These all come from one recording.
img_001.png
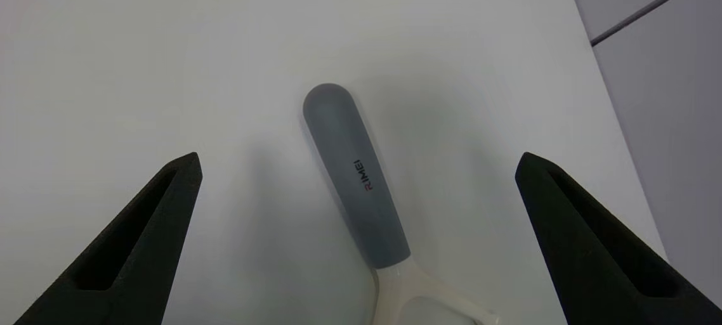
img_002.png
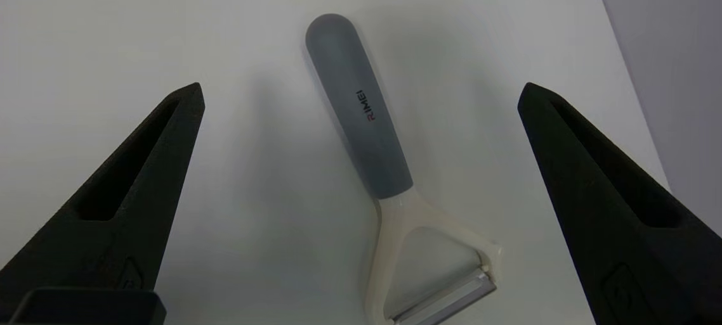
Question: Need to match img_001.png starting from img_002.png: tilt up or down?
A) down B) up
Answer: B) up

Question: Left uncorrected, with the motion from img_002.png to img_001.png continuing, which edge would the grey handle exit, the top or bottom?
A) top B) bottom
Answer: B) bottom

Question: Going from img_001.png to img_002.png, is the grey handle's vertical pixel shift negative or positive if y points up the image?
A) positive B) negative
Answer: A) positive

